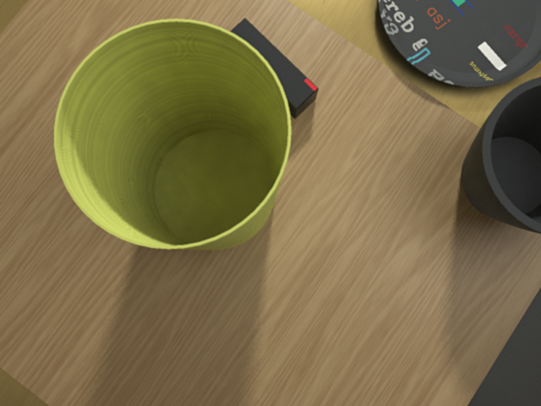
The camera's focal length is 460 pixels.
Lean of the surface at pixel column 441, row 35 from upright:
90°
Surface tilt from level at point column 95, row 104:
88°
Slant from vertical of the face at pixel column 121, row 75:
2°
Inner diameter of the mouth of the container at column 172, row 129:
3.7 inches
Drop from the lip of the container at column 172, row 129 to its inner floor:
5.6 inches
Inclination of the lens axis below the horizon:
82°
